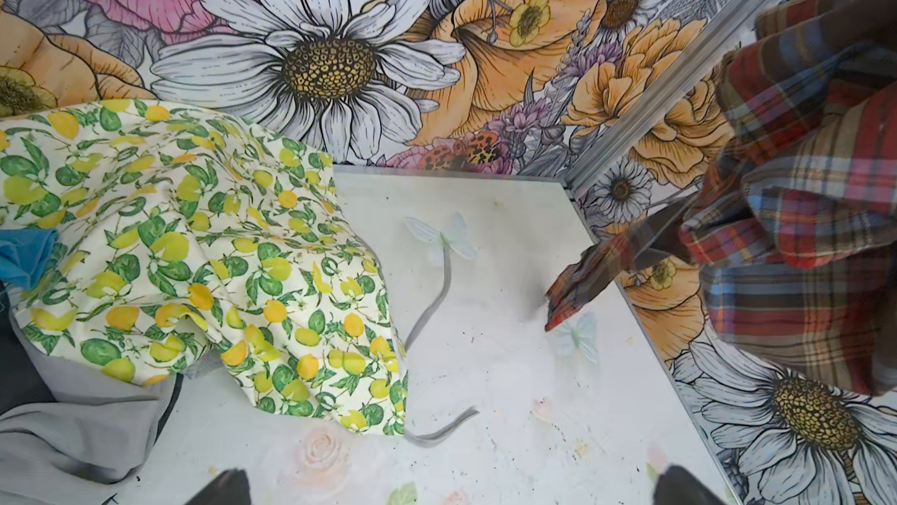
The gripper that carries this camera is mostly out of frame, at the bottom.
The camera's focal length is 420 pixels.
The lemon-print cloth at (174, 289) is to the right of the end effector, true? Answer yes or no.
no
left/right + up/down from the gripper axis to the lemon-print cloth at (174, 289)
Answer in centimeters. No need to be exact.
It's 21 centimeters left and 8 centimeters down.
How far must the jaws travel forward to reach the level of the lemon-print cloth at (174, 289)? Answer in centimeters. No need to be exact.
That'd be 22 centimeters.
